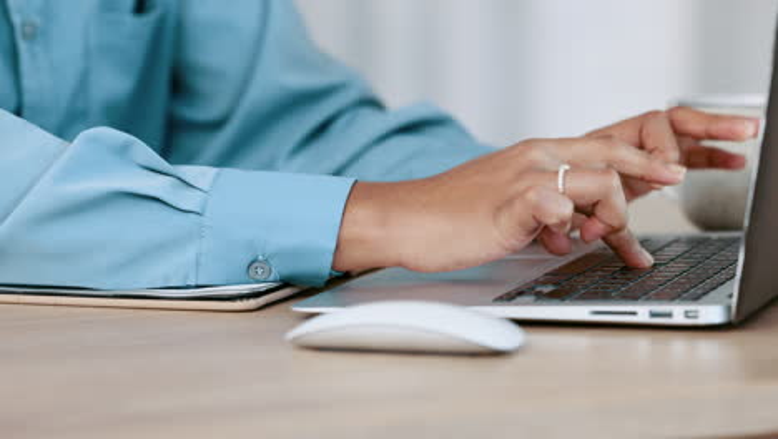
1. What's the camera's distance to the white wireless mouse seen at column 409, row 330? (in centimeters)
70.9 cm
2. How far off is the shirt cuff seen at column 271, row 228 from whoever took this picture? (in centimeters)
88.6 cm
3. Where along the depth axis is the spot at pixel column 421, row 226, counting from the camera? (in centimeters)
86.3 cm
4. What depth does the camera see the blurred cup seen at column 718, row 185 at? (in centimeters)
110.7 cm
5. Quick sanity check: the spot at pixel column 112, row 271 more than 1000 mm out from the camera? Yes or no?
No
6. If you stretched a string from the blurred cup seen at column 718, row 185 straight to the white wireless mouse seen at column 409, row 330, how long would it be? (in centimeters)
46.0 cm
